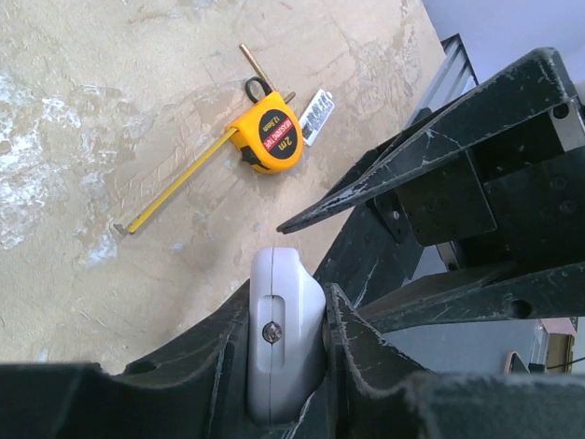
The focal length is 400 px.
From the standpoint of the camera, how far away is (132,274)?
253mm

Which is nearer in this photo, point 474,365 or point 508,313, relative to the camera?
point 508,313

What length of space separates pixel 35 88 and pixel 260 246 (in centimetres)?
17.6

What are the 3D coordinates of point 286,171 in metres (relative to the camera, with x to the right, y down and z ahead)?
(-0.004, -0.042, 0.350)

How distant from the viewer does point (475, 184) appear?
0.549ft

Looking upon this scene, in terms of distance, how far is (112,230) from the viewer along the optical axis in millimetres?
248

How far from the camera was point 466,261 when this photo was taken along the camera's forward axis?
19.6 cm

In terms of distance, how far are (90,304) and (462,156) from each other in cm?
21.4

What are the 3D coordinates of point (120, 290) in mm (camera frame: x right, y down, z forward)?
(-103, 43, 247)

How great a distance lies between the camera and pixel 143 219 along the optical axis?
248mm

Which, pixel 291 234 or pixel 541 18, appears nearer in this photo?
pixel 291 234

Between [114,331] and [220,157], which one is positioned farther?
[220,157]

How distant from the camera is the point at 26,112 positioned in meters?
0.23

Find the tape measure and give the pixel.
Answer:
[271,139]

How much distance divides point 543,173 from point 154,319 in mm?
229

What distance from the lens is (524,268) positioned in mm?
155

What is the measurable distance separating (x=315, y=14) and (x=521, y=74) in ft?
1.02

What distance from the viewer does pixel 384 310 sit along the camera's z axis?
165 millimetres
